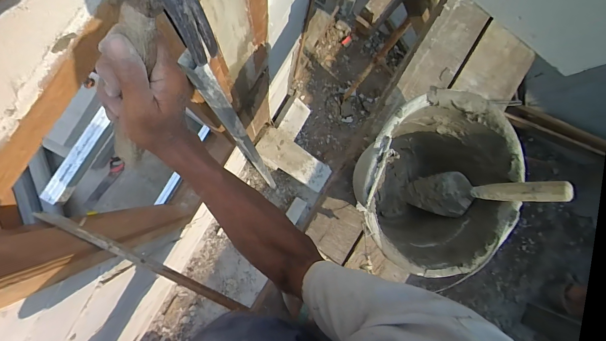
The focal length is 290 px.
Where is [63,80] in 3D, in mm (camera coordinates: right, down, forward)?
(-267, -100, 323)

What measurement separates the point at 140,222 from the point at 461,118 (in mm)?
948

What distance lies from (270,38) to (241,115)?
34.8 cm

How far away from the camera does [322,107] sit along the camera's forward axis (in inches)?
105.83

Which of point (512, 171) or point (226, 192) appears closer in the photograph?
point (226, 192)

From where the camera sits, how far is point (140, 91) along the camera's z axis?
27.0 centimetres

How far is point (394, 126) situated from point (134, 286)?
144.3cm

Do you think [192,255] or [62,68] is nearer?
[62,68]

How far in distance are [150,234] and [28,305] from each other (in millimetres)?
438

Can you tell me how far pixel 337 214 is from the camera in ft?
2.13

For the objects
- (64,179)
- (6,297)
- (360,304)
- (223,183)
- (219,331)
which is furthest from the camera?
(64,179)

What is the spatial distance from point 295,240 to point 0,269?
433mm

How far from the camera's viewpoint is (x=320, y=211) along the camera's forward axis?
645 millimetres

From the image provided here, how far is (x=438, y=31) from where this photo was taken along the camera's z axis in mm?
698

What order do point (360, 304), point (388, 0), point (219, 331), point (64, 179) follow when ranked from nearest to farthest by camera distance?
point (219, 331)
point (360, 304)
point (64, 179)
point (388, 0)

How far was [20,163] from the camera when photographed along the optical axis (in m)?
0.33

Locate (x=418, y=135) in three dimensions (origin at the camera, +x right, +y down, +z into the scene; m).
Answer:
(0.249, -0.076, 0.621)

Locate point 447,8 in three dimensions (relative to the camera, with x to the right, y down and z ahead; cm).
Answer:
(35.1, -39.3, 70.1)

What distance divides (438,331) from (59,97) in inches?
17.79

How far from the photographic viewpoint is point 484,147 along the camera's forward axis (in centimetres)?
51.9

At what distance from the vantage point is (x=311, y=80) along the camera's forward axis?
8.733 feet

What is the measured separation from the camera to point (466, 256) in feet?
1.53

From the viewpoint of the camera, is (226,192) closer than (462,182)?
Yes
